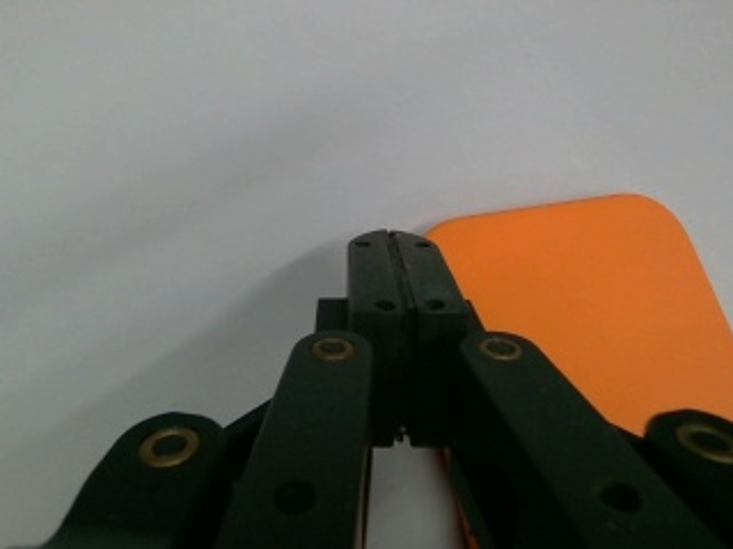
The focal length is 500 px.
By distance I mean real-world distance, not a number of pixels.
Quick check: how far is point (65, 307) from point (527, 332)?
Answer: 3.8in
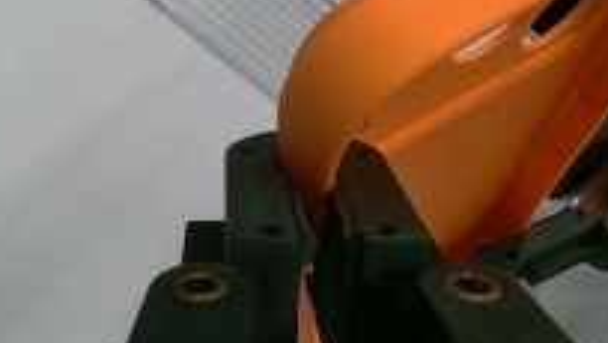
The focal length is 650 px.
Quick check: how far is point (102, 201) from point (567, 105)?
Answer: 7.5in
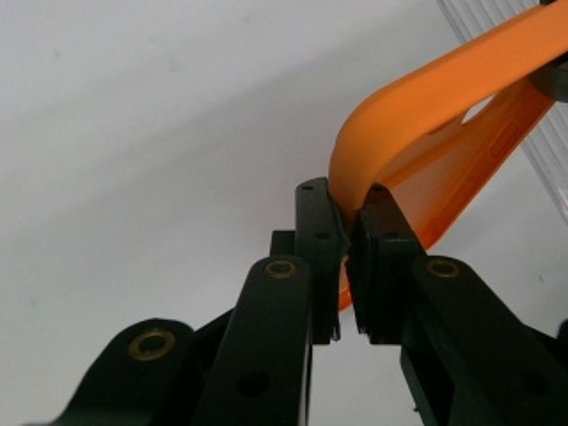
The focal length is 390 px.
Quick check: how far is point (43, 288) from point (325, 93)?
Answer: 7.8in
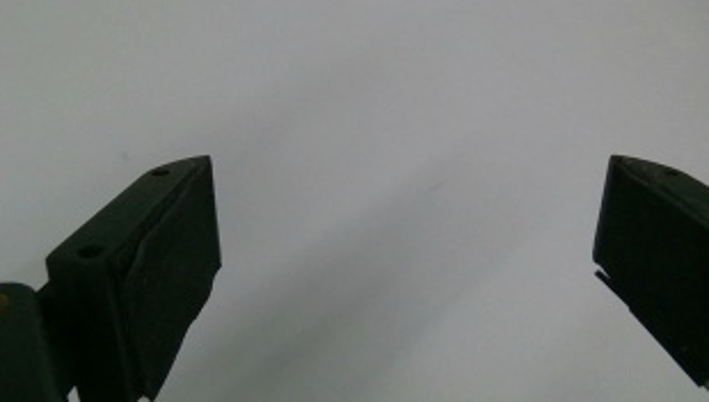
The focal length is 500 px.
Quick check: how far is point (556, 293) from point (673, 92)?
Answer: 5.1in
